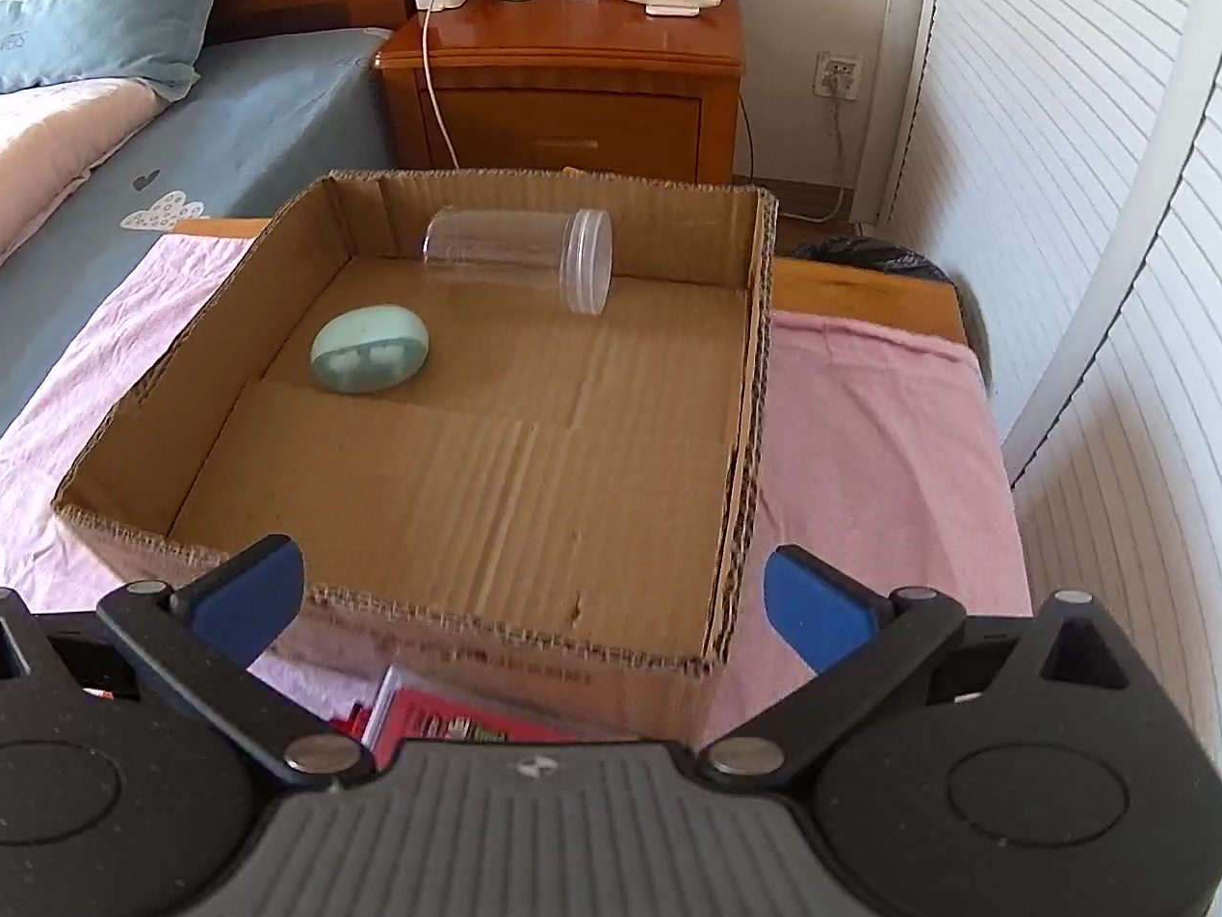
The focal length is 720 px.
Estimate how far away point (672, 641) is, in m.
0.24
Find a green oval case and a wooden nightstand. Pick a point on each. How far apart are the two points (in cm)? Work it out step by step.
Green oval case: pixel (371, 349), depth ≈ 33.9 cm
Wooden nightstand: pixel (561, 77), depth ≈ 84.7 cm
Difference in the image plane ≈ 38.4 cm
Depth difference = 84.7 − 33.9 = 50.8 cm
Straight-line distance = √(difference in the image plane² + depth difference²) = √(38.4² + 50.8²) = 63.7 cm
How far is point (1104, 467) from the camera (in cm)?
42.3
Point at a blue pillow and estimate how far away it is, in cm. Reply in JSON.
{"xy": [80, 0], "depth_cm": 81.4}
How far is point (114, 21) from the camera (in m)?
0.82
